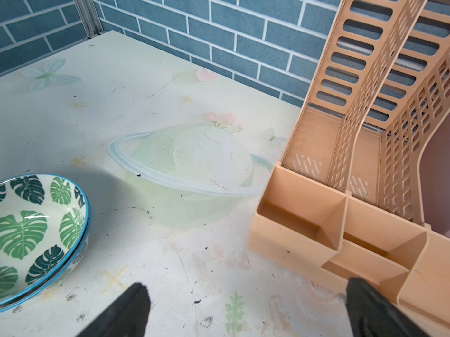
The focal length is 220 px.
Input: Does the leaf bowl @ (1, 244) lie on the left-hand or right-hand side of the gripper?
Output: Left
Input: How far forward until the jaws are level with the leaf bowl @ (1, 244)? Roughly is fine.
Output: Approx. 103mm
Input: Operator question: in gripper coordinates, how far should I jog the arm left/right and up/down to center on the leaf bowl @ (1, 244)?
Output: Left 252mm, down 82mm
